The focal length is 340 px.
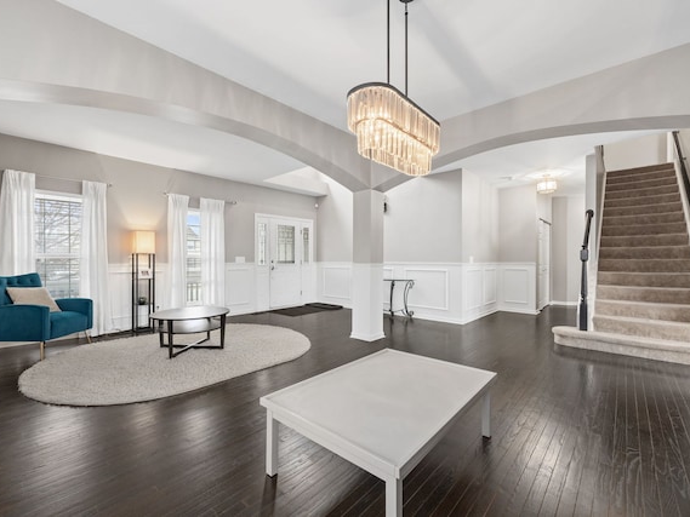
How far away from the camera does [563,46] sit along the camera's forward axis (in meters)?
2.48

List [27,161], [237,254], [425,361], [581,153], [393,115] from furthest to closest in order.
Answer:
[237,254] > [581,153] > [27,161] > [425,361] > [393,115]

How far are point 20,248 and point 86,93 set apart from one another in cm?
326

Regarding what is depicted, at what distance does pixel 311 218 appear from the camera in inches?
318

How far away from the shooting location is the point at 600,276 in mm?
5010

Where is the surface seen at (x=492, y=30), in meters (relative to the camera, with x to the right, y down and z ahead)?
(0.98, -1.52, 2.28)

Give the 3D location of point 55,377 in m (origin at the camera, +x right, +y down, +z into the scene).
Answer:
(-2.67, 1.09, 2.98)

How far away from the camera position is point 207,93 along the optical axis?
264cm

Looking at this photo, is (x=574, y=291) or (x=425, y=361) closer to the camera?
(x=425, y=361)

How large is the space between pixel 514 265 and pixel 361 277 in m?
3.90

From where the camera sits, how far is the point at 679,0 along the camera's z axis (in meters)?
2.05

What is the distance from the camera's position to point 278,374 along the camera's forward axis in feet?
10.6

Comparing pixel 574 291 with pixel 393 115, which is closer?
pixel 393 115

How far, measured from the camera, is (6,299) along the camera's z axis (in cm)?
354

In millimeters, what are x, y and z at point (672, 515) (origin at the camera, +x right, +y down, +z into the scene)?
(1456, 1148, 1565)

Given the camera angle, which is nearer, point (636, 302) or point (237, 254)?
point (636, 302)

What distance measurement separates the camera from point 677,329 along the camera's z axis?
3.92 metres

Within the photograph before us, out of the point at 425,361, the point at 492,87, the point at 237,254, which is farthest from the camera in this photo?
the point at 237,254

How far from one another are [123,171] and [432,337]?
525 cm

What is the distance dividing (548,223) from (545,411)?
20.0 ft

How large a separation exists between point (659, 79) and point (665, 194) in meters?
4.16

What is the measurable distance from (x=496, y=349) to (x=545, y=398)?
145 centimetres

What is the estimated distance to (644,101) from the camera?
265cm
